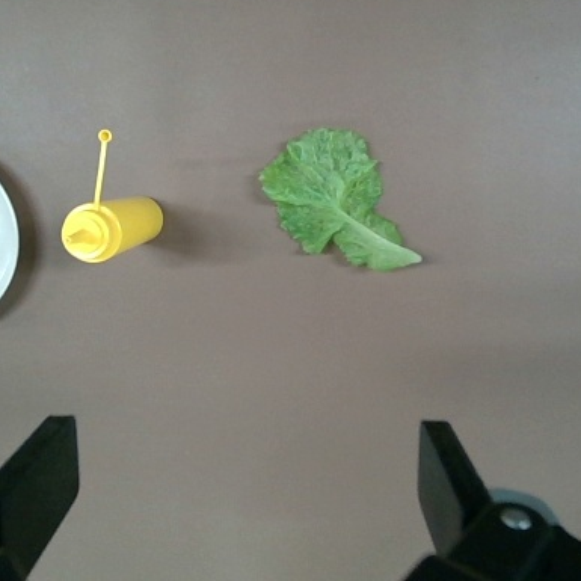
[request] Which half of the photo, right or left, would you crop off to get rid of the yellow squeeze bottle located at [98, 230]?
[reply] left
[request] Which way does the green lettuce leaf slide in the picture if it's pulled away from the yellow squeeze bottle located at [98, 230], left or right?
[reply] right
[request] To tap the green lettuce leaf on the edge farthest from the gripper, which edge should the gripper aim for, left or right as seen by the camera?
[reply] right
